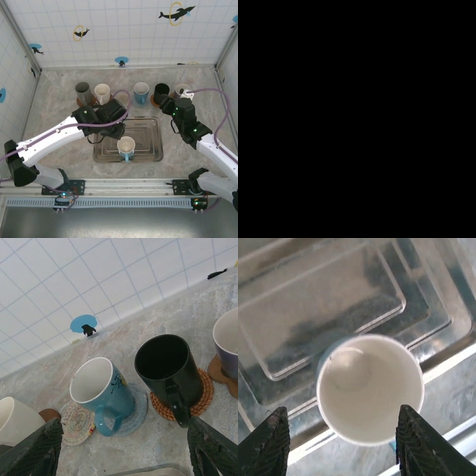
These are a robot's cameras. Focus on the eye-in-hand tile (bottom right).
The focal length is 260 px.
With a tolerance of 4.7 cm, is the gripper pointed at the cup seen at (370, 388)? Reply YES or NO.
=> NO
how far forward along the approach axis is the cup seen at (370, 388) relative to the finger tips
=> about 14.6 cm
